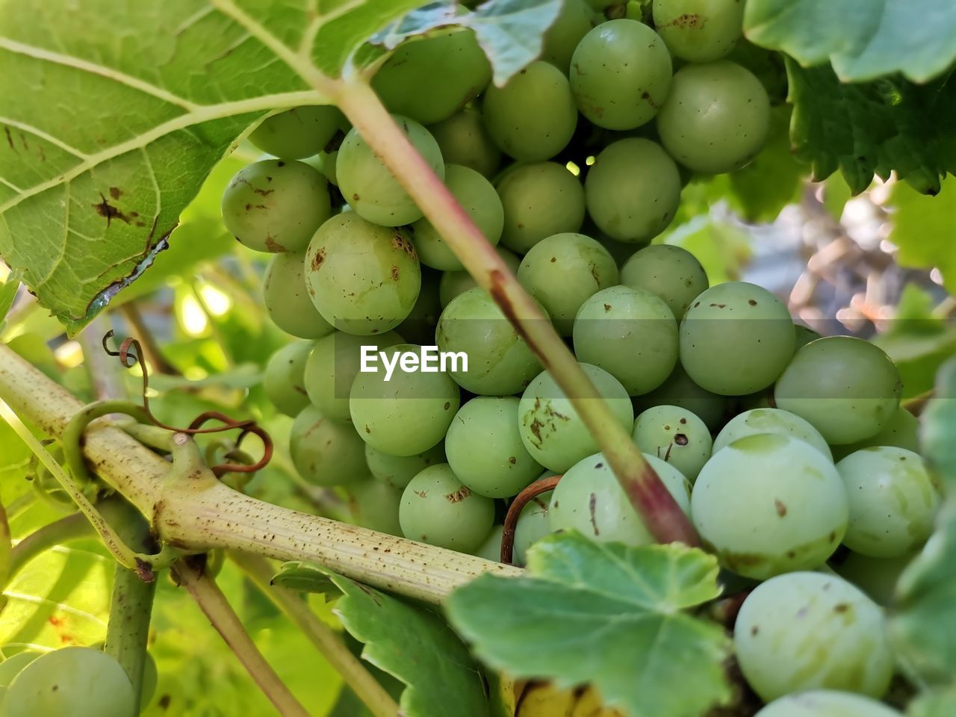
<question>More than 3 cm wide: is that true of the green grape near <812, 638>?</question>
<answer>no</answer>
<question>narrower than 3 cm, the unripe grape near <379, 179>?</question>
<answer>yes</answer>
